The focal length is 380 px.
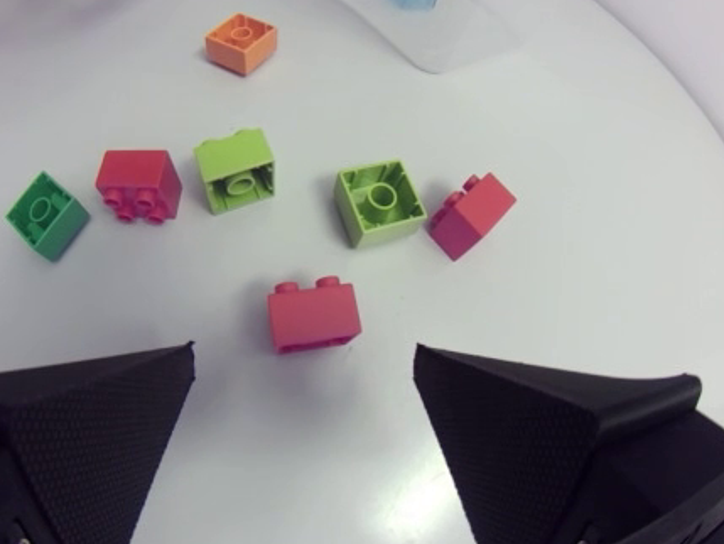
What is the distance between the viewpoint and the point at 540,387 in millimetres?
59

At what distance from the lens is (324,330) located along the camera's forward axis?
0.134 metres

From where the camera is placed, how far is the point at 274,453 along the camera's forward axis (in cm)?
14.4

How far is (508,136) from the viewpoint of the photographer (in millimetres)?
226

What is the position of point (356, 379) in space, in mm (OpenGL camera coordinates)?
(-1, -46, -161)

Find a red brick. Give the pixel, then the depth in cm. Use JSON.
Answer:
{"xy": [314, 315], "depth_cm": 13.5}

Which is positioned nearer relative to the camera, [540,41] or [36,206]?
[36,206]

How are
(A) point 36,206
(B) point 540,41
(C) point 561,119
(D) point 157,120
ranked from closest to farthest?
(A) point 36,206
(D) point 157,120
(C) point 561,119
(B) point 540,41

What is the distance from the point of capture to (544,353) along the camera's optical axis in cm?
18.3

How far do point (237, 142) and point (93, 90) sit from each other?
133 millimetres

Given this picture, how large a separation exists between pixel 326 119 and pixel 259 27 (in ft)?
0.248

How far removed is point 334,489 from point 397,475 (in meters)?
0.028

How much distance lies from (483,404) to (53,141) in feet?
0.815

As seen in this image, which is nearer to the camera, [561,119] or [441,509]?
[441,509]

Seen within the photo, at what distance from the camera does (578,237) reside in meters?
0.212

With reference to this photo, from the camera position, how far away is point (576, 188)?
226 millimetres

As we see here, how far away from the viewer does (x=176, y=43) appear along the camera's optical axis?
7.96 inches

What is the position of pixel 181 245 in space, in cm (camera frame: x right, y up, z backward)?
(-8.3, 1.2, -16.3)
